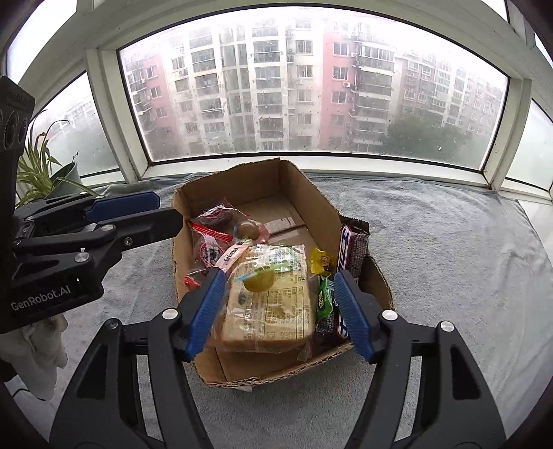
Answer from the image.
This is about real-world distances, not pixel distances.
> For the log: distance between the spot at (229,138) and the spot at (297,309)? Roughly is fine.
They're about 33 centimeters apart.
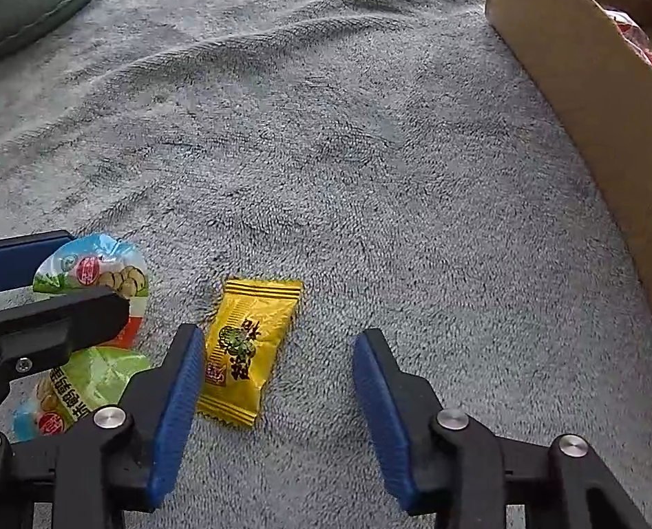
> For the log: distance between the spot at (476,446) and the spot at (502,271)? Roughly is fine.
They're about 8 centimeters apart.
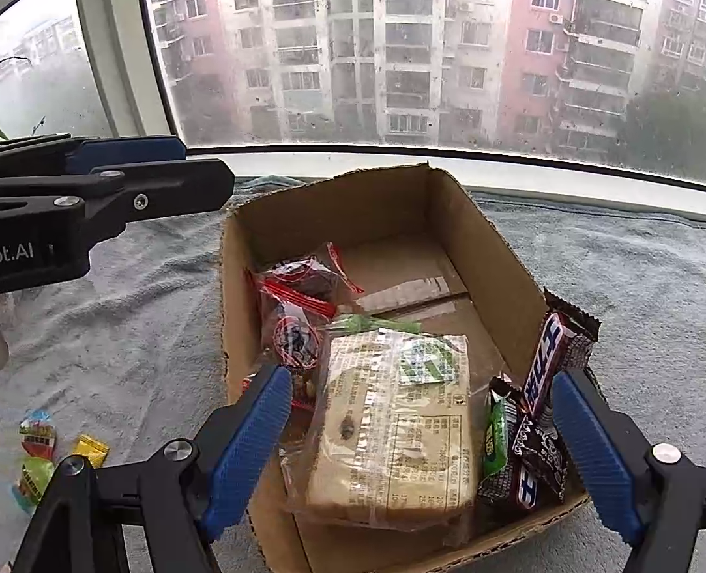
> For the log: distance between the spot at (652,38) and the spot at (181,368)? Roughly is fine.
They're about 48 centimeters apart.
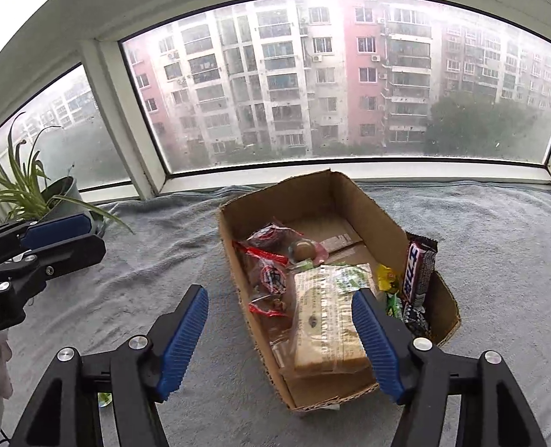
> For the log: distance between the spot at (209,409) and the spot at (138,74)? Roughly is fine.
They're about 48 centimeters apart.
